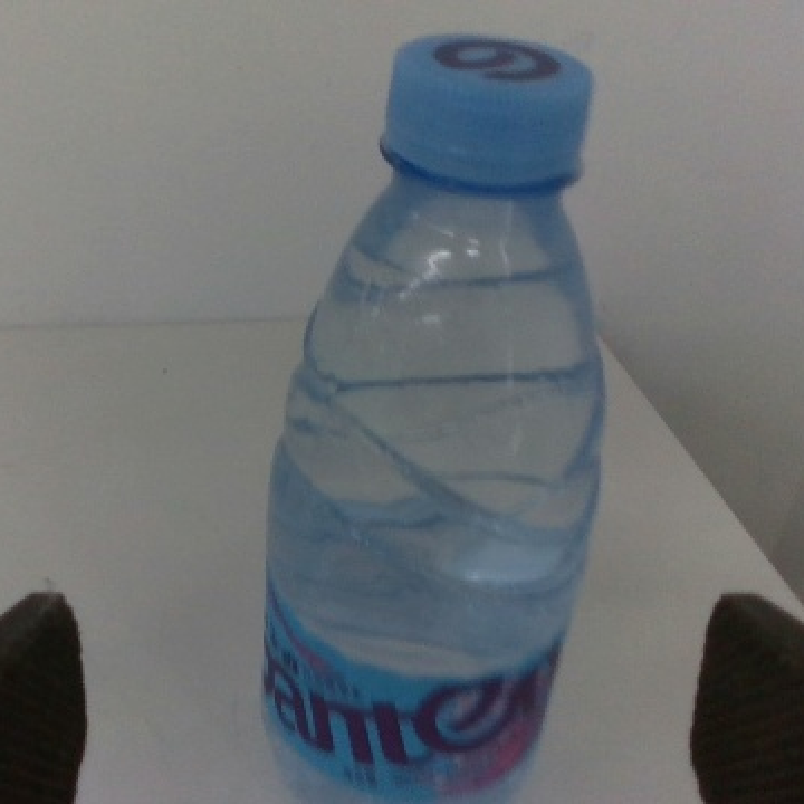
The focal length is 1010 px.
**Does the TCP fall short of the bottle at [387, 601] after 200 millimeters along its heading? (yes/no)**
no

